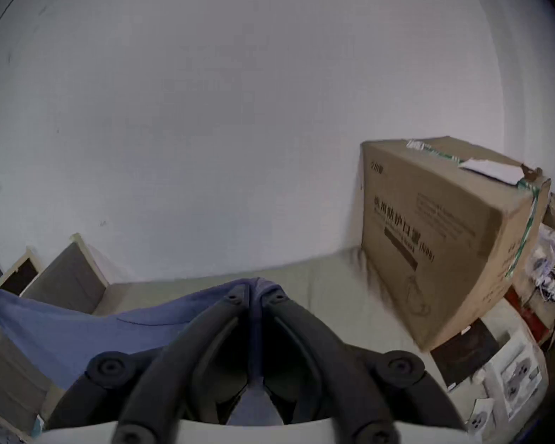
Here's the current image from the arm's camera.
1. Which is farther from the spot the photo was taken from, the surface at (405, 330) or the surface at (122, 305)? Tell me briefly.
That's the surface at (122, 305).
2. Range to the surface at (91, 120)? (in centimetres) Tell me briefly.
Approximately 52 cm.
3. Tell me how far it is between the surface at (306, 211) and the surface at (405, 330). (in centimetres) Tell me briefly.
The distance is about 61 cm.
4. Which is closest to the camera between the surface at (113, 223) and the surface at (256, 110)? Tell me briefly.
The surface at (256, 110) is closer.
5. What is the direct line distance between the surface at (118, 68) and the surface at (122, 305)? (in centimetres) Tell me briefly.
The distance is about 112 cm.
6. please estimate depth for the surface at (306, 211)
(in centimetres) Tell me briefly.
Somewhere near 85 cm.
